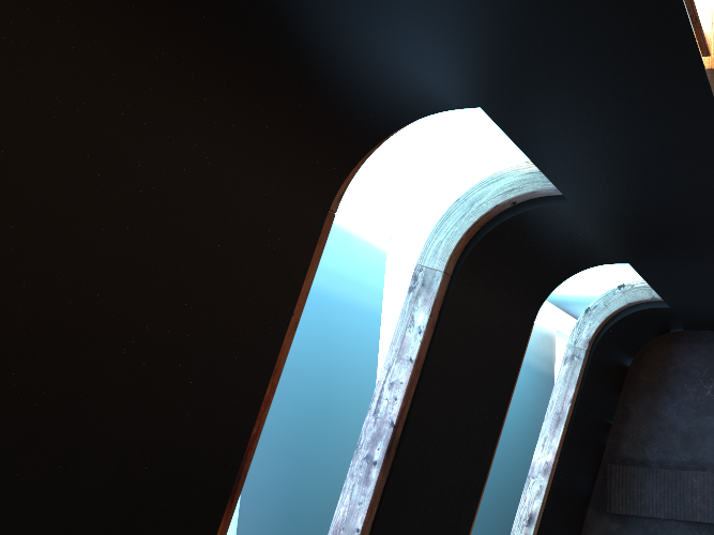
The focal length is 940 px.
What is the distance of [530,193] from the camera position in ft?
16.4

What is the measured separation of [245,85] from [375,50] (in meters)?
0.47

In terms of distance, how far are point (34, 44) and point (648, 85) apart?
2093mm

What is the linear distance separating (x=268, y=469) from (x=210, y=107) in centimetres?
318

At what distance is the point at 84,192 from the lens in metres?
2.75

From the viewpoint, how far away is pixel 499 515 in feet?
31.4

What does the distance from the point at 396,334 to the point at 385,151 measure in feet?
4.73

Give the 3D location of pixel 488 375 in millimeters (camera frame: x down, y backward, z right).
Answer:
(678, -6038, 837)

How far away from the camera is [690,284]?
6.82 m

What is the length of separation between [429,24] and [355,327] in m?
3.99

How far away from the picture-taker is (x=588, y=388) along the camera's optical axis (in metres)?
8.26

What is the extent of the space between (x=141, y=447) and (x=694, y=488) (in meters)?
7.00

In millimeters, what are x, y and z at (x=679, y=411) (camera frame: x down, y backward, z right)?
(1377, -9149, 3100)

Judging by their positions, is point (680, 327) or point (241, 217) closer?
point (241, 217)

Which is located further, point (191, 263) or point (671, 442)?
point (671, 442)

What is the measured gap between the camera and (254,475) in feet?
18.4

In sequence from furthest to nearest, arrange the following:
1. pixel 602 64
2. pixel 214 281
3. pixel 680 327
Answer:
pixel 680 327 > pixel 214 281 > pixel 602 64

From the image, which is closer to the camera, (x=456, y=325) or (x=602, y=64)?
(x=602, y=64)

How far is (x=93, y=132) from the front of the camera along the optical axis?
2.72 m

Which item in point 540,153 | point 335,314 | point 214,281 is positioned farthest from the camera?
point 335,314

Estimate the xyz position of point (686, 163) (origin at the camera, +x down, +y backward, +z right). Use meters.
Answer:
(-0.46, -4.14, 1.47)

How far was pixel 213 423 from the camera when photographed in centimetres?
362

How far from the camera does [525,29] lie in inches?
117
